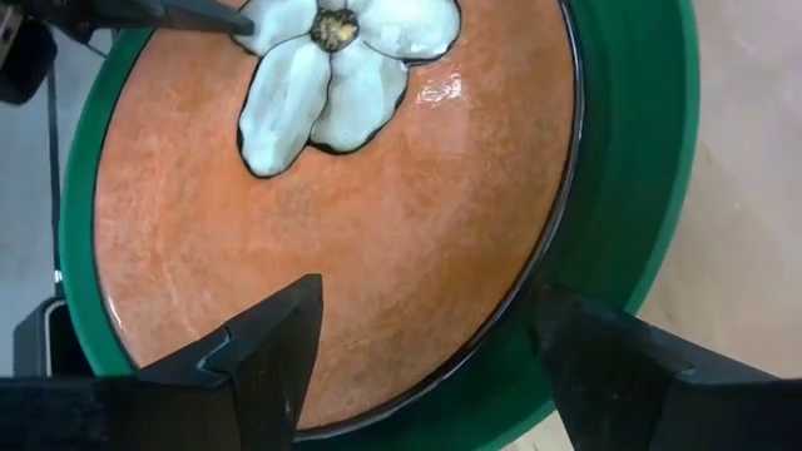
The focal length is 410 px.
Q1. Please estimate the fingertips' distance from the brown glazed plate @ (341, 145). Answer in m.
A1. 0.076 m

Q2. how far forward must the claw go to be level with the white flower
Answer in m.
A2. 0.083 m

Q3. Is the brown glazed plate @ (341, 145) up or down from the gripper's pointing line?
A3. up

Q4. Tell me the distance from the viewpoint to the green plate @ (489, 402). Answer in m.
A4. 0.109 m

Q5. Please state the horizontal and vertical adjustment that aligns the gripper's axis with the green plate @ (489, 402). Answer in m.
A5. 0.014 m right, 0.028 m down

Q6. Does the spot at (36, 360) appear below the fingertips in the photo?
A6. yes

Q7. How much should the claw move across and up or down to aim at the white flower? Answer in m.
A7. 0.036 m left, 0.064 m up

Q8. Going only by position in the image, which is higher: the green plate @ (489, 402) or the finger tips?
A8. the finger tips

